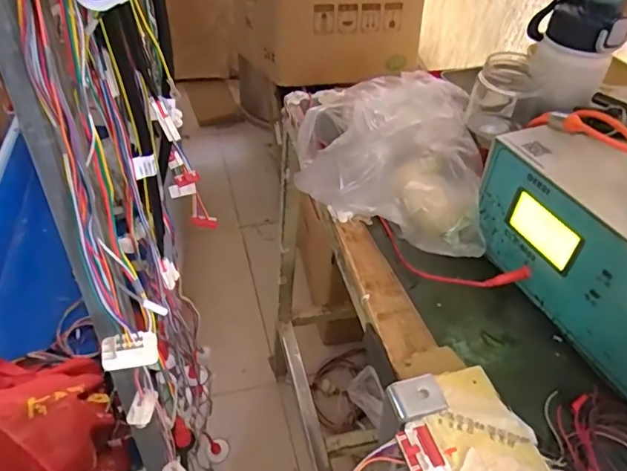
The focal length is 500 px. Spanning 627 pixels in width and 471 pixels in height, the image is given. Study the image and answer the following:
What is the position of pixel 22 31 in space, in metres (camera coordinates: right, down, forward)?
(-0.146, -0.102, 0.249)

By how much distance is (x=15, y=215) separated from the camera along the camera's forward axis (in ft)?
4.863

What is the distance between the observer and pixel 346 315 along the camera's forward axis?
1.188 m

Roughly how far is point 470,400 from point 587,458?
3.60 inches

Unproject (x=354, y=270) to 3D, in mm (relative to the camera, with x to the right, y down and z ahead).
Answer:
(43, 36, 517)

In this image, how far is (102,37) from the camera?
35.8cm

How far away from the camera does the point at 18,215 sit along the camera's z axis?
148.5cm

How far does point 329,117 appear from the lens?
63.2 cm

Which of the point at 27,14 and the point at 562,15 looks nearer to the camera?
the point at 27,14

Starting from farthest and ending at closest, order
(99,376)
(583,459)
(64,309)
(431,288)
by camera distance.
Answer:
(64,309), (99,376), (431,288), (583,459)

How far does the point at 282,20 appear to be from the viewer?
1358mm

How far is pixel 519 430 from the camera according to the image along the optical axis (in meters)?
0.365

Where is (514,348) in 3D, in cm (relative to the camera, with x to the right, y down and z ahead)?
(18.3, 10.3, 45.0)

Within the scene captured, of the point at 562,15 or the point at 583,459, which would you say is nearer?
the point at 583,459

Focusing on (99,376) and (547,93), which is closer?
(547,93)

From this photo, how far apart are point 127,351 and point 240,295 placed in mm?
1108

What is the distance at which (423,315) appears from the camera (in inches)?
18.69

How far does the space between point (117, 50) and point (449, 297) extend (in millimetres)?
364

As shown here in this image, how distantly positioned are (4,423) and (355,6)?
3.999 ft

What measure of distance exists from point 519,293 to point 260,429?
2.801 ft

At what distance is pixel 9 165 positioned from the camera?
1414 mm

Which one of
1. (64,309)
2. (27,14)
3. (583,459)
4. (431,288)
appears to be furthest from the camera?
(64,309)

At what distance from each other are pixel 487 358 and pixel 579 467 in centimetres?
10.9
